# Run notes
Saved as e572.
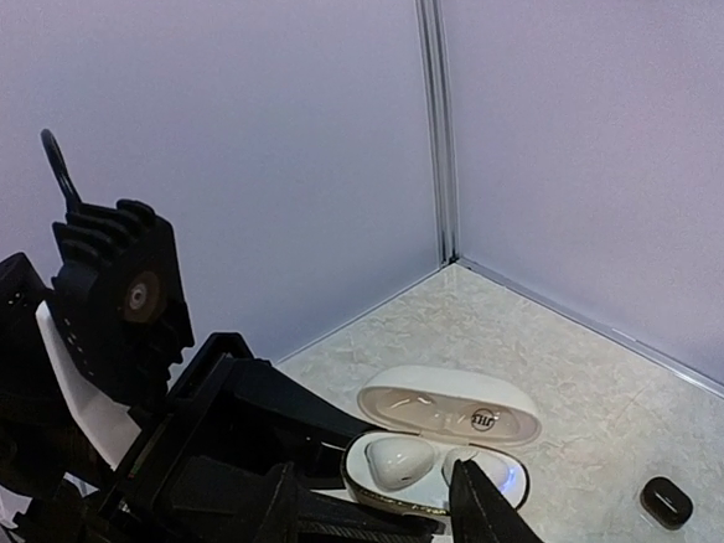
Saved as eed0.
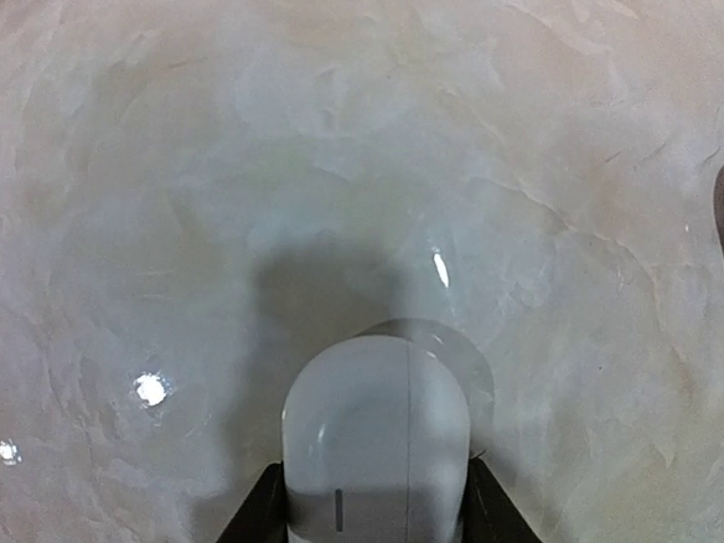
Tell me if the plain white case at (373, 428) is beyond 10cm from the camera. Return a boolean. False
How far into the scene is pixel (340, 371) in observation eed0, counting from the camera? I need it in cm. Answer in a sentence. The camera depth at pixel (340, 371) in observation eed0 is 8.4cm.
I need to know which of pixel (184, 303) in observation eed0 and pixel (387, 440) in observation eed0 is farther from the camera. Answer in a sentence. Comparing how far pixel (184, 303) in observation eed0 and pixel (387, 440) in observation eed0 are from the camera, the farther is pixel (184, 303) in observation eed0.
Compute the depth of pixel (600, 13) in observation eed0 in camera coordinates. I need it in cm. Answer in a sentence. By my estimate, pixel (600, 13) in observation eed0 is 10.5cm from the camera.
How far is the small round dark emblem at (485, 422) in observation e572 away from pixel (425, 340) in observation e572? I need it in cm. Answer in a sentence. Taking depth into account, the small round dark emblem at (485, 422) in observation e572 and pixel (425, 340) in observation e572 are 53.7cm apart.
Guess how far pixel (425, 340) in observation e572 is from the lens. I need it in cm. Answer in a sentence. By my estimate, pixel (425, 340) in observation e572 is 64.0cm from the camera.
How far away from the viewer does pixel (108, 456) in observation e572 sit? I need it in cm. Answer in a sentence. The distance from the camera to pixel (108, 456) in observation e572 is 11.9cm.
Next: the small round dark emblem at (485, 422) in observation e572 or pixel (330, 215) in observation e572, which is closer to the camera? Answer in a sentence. When the small round dark emblem at (485, 422) in observation e572 and pixel (330, 215) in observation e572 are compared by distance to the camera, the closer is the small round dark emblem at (485, 422) in observation e572.
